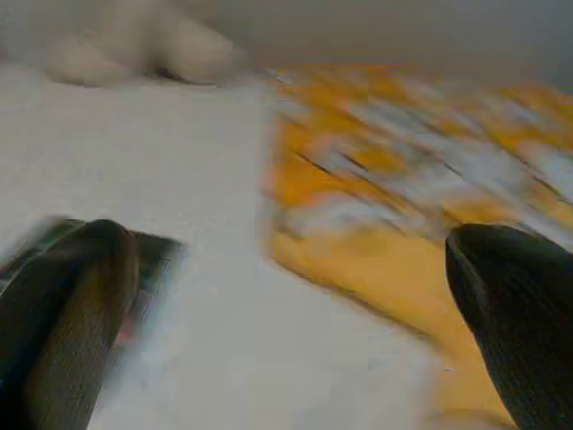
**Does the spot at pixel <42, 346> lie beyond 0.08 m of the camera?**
No

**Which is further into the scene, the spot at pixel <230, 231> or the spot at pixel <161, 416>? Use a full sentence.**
Comparing the spot at pixel <161, 416> and the spot at pixel <230, 231>, the more distant object is the spot at pixel <230, 231>.

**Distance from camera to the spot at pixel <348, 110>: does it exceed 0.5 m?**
Yes

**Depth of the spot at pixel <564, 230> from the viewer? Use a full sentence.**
From the viewpoint of this photo, the spot at pixel <564, 230> is 0.482 m away.

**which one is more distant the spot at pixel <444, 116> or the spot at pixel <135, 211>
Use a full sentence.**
In terms of distance to the camera, between the spot at pixel <444, 116> and the spot at pixel <135, 211> the larger belongs to the spot at pixel <444, 116>.

